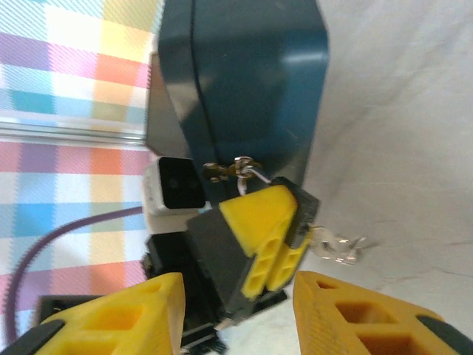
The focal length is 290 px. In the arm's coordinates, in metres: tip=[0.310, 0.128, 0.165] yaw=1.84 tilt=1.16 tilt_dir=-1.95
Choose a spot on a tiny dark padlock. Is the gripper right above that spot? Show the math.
Tiny dark padlock: at (301, 211)
Spot straight below the gripper: (471, 253)
Error right in the image ~ -0.034 m
Error up in the image ~ 0.025 m
Image right, in the arm's axes = (cos(yaw), sin(yaw)) = (cos(1.84), sin(1.84)) = (-0.266, 0.964)
Image up, in the arm's axes = (-sin(yaw), cos(yaw)) = (-0.964, -0.266)
Move = error right * image right + error up * image up = -0.034 * (-0.266, 0.964) + 0.025 * (-0.964, -0.266) = (-0.015, -0.039) m
Goal = tip + move = (0.310, 0.128) + (-0.015, -0.039) = (0.295, 0.089) m
Length of the move = sqrt((-0.015)**2 + (-0.039)**2) = 0.042 m
Lined up (within 0.02 m)? 0.042 >= 0.02, so no
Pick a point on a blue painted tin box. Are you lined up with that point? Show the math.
Blue painted tin box: at (251, 81)
Spot straight below the gripper: (471, 253)
Error right in the image ~ -0.023 m
Error up in the image ~ 0.084 m
Image right, in the arm's axes = (cos(yaw), sin(yaw)) = (cos(1.84), sin(1.84)) = (-0.266, 0.964)
Image up, in the arm's axes = (-sin(yaw), cos(yaw)) = (-0.964, -0.266)
Move = error right * image right + error up * image up = -0.023 * (-0.266, 0.964) + 0.084 * (-0.964, -0.266) = (-0.075, -0.045) m
Goal = tip + move = (0.310, 0.128) + (-0.075, -0.045) = (0.235, 0.083) m
Length of the move = sqrt((-0.075)**2 + (-0.045)**2) = 0.087 m
Lined up (within 0.02 m)? 0.087 >= 0.02, so no
